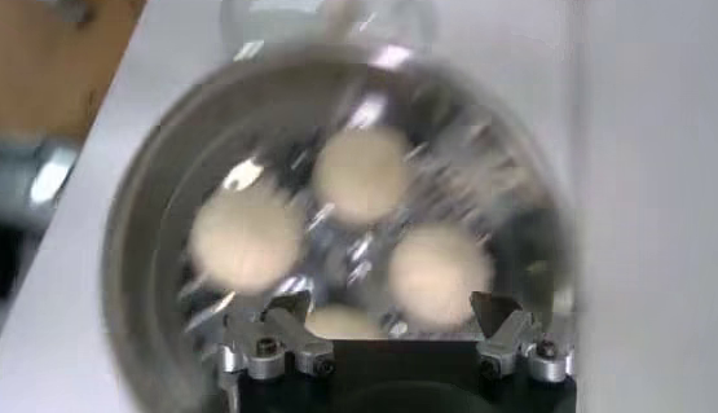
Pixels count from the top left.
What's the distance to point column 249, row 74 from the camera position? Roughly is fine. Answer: Approximately 288 mm.
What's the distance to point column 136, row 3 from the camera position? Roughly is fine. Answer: Approximately 1315 mm.
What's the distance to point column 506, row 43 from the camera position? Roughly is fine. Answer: Approximately 587 mm.
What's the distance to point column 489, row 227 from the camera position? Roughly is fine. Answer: Approximately 309 mm.
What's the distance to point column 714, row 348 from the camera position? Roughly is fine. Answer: Approximately 404 mm.
